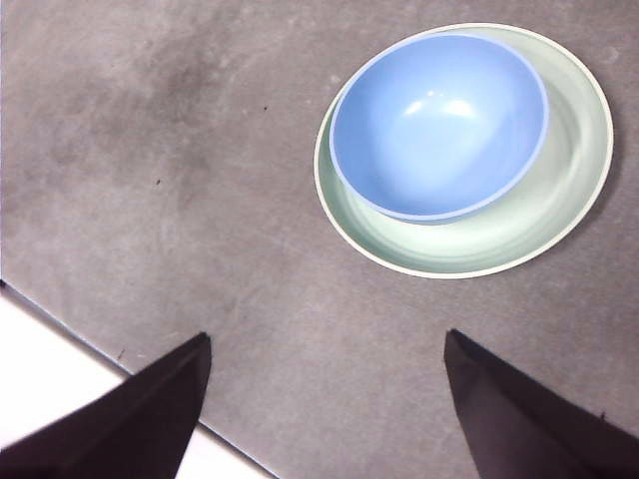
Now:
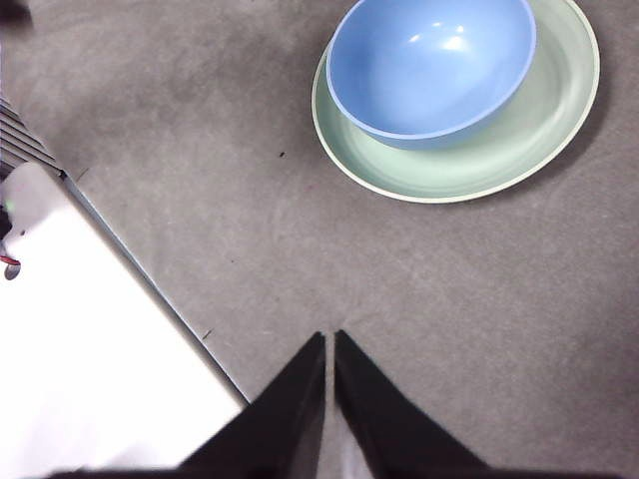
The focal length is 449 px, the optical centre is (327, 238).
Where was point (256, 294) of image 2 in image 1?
[157, 305]
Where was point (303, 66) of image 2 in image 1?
[163, 106]
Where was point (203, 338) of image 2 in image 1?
[118, 359]
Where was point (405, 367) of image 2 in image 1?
[293, 322]
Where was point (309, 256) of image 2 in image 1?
[197, 258]
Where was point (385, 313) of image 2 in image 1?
[269, 283]
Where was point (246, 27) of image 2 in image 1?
[110, 88]
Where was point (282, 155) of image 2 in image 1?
[158, 182]
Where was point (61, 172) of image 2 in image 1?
out of view
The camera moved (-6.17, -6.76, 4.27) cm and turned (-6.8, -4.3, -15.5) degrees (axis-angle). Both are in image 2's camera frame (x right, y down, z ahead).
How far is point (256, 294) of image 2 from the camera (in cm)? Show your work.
Match in image 1: (157, 305)
Lens distortion: small
With the camera's turn undone = (157, 305) rotated by (6.8, 4.3, 15.5) degrees = (191, 209)
Disparity in y = 209 − 294 = -85 px
Pixels from centre = 209 − 238 = -29 px
Depth = (focal length × move down − pixels from centre × move ahead) ÷ disparity = (449 × (-6.76) − (-29) × 4.27) ÷ (-85) = (-3035.24 − (-123.83)) ÷ (-85) = -2911.41 ÷ (-85) = 34.3 cm
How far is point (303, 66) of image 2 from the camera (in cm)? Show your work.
Match in image 1: (163, 106)
Lens distortion: small
With the camera's turn undone = (163, 106) rotated by (6.8, 4.3, 15.5) degrees = (242, 14)
Disparity in x = 242 − 303 = -61 px
Pixels from centre = 242 − 327 = -85 px
Depth = (focal length × move right − pixels from centre × move ahead) ÷ disparity = (449 × (-6.17) − (-85) × 4.27) ÷ (-61) = (-2770.33 − (-362.95)) ÷ (-61) = -2407.38 ÷ (-61) = 39.5 cm
